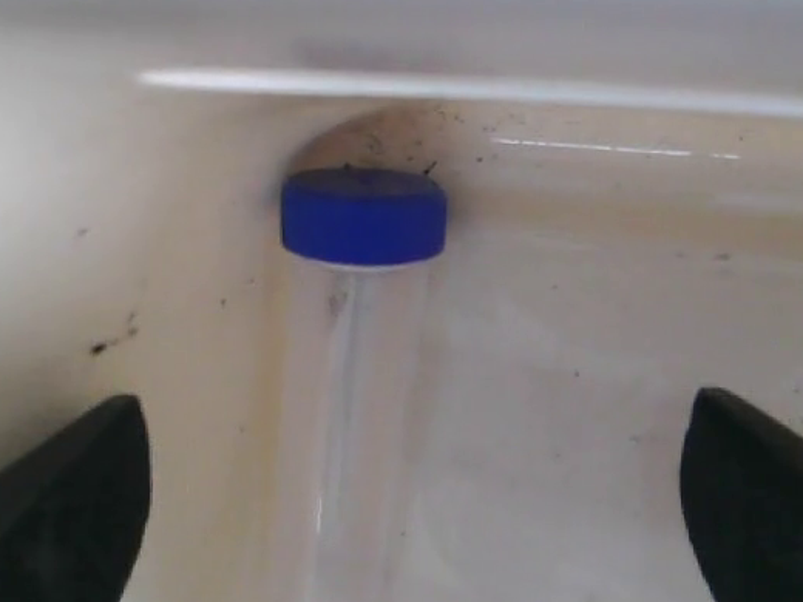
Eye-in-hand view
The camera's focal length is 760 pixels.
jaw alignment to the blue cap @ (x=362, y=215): Left: 1.0cm, up: 2.8cm.
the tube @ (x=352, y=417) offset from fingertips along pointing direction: 5.0cm.
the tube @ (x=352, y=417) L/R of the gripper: Left.
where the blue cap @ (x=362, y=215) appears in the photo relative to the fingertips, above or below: Above.
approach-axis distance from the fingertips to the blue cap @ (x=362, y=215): 3.1cm.
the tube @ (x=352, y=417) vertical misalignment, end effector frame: Down: 2.7cm.
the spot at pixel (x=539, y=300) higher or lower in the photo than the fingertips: Higher.
